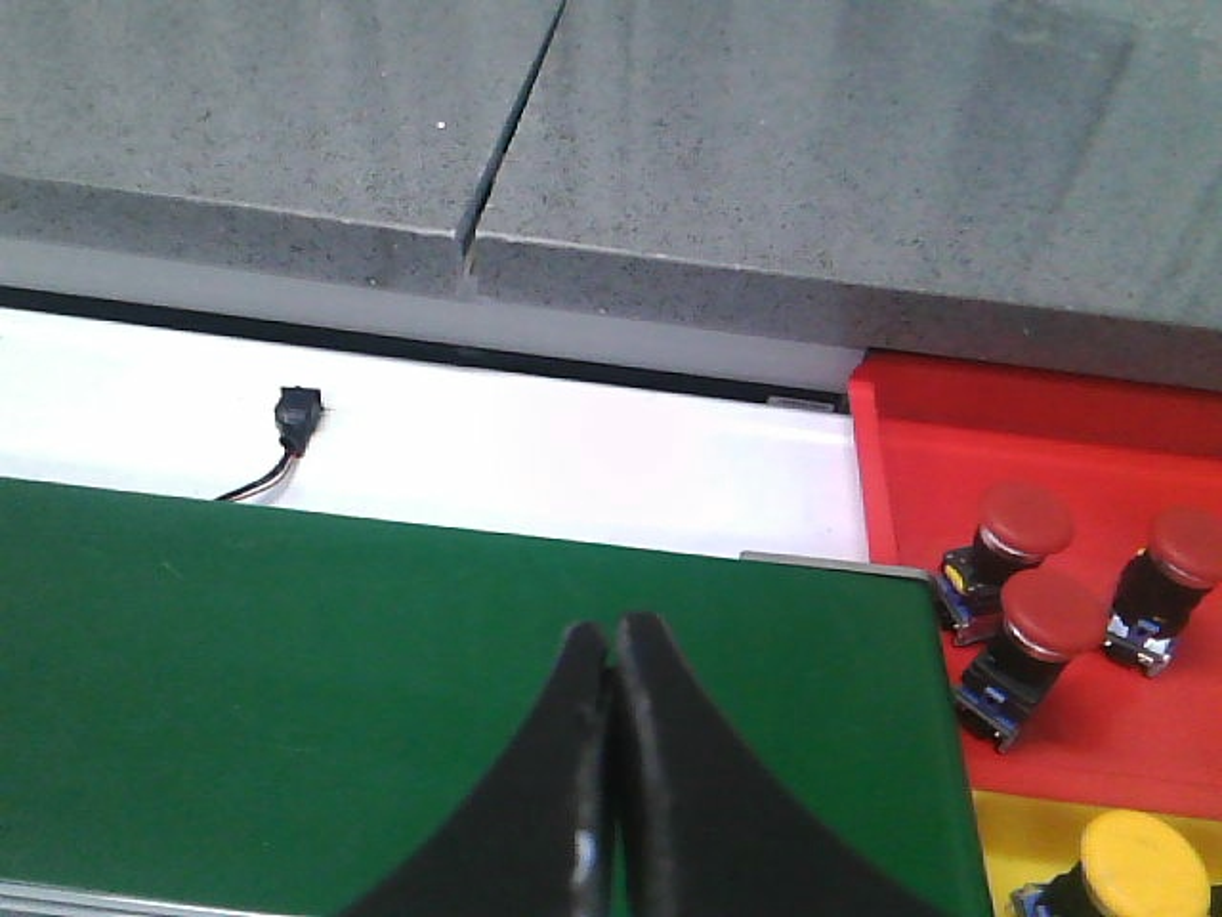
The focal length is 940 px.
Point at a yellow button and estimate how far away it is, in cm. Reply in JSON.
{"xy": [1142, 870], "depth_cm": 29.0}
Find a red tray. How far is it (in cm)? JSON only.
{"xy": [1117, 736], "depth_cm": 40.3}
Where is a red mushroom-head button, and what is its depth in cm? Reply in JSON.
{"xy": [1054, 616], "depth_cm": 35.4}
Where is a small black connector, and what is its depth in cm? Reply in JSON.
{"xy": [298, 409], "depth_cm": 49.5}
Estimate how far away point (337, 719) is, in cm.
31.4
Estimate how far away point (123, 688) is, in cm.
31.6
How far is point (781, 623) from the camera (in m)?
0.353
